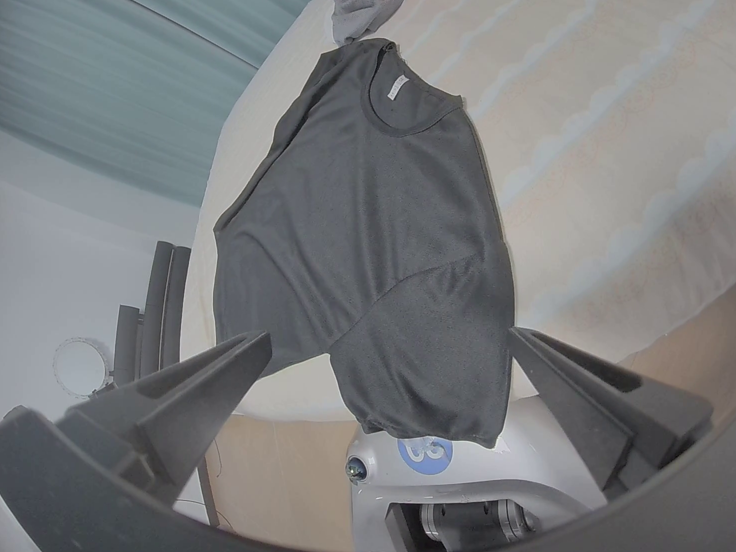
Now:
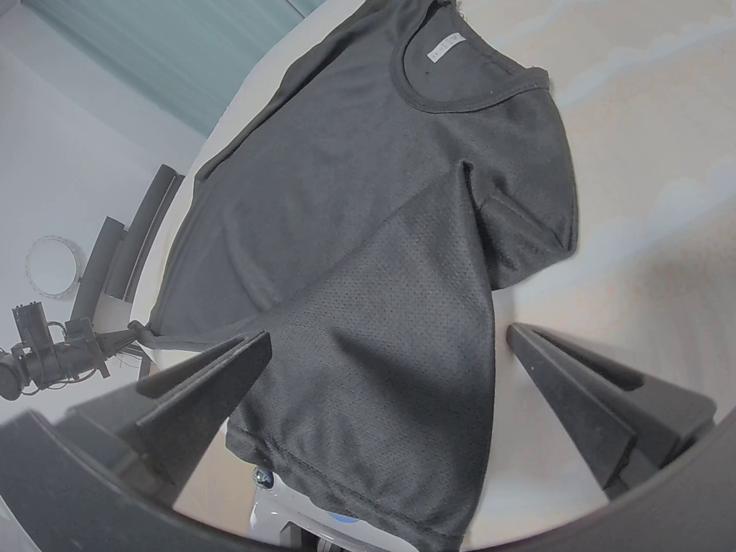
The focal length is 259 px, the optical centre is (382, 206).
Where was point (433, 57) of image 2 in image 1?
[391, 96]
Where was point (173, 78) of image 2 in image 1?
[147, 155]
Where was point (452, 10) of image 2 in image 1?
[395, 55]
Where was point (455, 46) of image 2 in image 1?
[403, 85]
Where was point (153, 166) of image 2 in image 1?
[151, 245]
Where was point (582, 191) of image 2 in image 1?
[491, 158]
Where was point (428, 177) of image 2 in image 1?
[410, 176]
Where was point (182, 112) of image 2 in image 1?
[163, 185]
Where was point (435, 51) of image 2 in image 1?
[391, 91]
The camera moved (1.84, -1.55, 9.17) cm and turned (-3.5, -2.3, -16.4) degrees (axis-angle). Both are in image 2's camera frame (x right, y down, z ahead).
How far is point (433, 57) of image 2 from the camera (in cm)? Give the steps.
Same point in image 1: (391, 96)
Lens distortion: too large to triangulate
Depth by eye ≈ 18.3 cm
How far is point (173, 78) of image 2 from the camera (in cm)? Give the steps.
Same point in image 1: (147, 155)
Lens distortion: too large to triangulate
Depth by eye ≈ 164.5 cm
